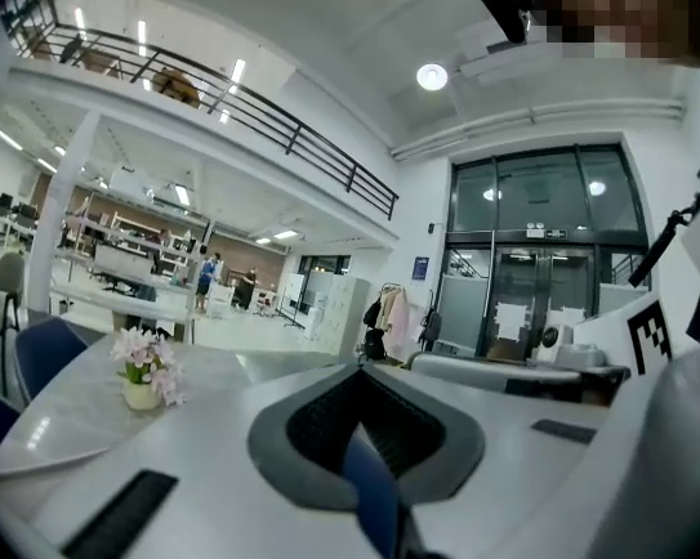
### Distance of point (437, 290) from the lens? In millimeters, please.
About 3410mm

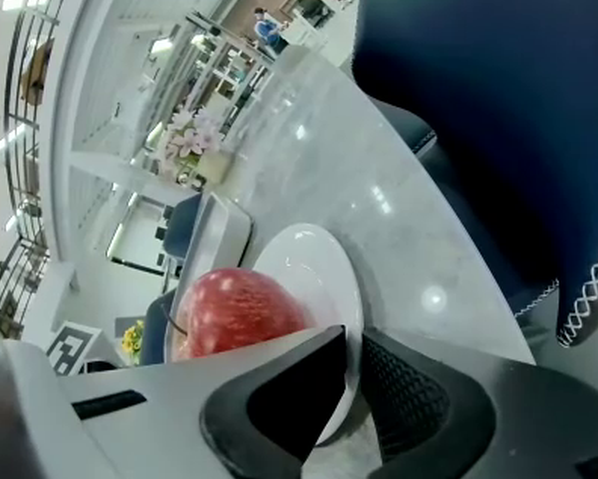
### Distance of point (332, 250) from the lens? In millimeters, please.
About 140mm

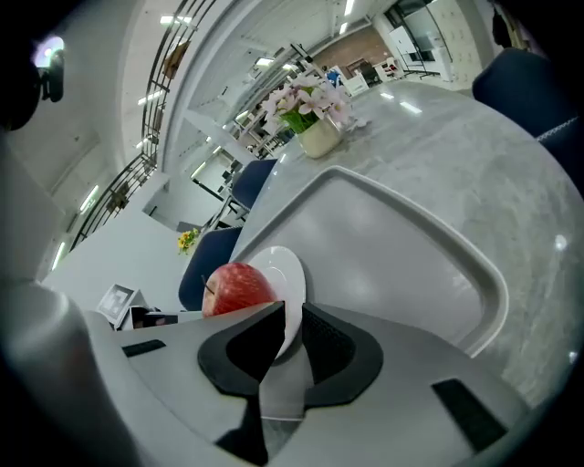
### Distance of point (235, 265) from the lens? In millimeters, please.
About 134mm

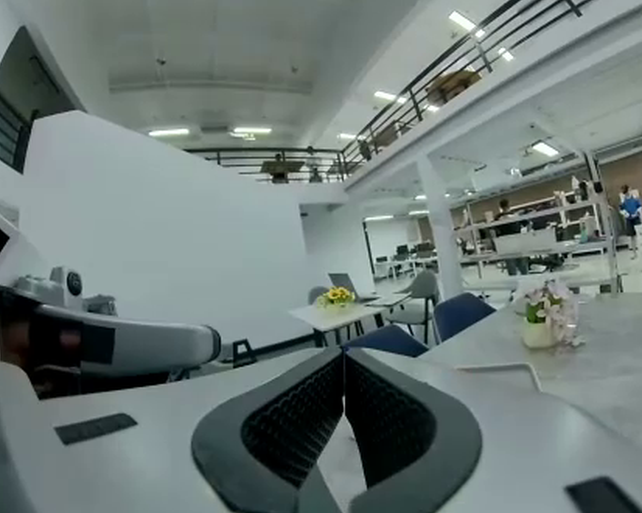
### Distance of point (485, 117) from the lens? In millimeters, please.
About 2081mm

